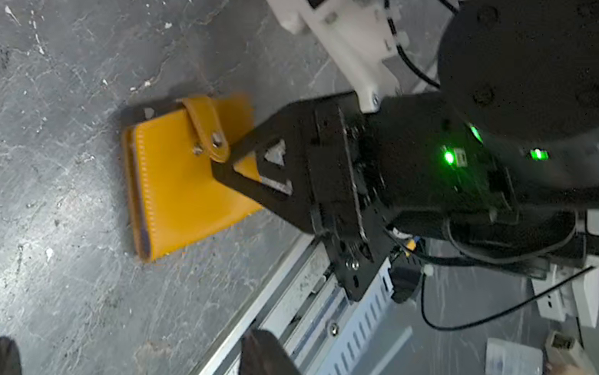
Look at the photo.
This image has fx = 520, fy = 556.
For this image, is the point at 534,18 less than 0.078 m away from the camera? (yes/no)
no
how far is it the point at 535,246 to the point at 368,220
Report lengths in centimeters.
about 6.9 cm
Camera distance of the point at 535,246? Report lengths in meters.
about 0.287 m
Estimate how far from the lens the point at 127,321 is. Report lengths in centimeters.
about 30.7 cm
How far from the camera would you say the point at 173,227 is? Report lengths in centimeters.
about 30.8 cm
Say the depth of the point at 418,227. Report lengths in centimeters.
about 30.0 cm
